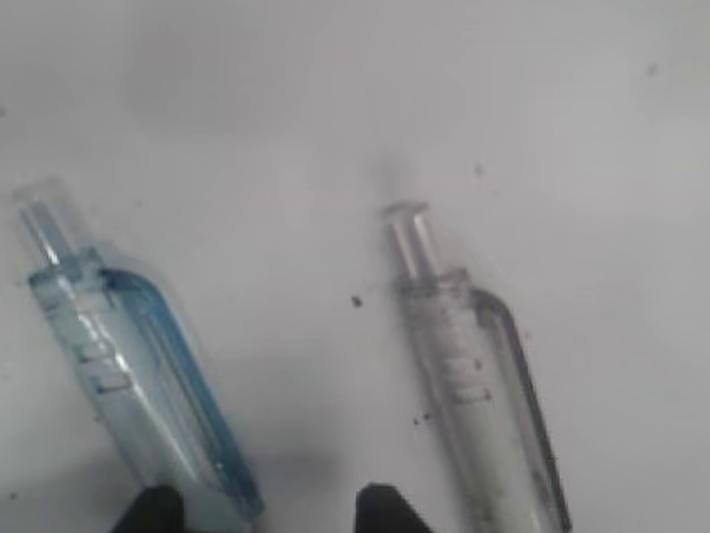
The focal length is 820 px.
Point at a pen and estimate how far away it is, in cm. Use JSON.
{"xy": [461, 328], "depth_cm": 12.1}
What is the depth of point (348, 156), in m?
0.122
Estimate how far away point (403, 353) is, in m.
0.128
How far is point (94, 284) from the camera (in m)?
0.117
